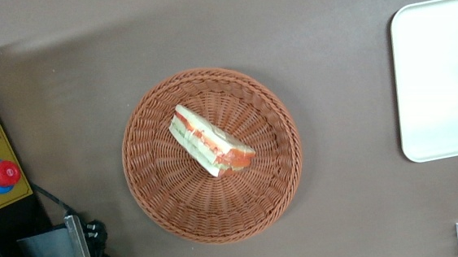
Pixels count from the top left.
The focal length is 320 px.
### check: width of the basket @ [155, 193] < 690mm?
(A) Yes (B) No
(A) Yes

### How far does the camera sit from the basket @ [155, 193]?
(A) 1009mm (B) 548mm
(B) 548mm

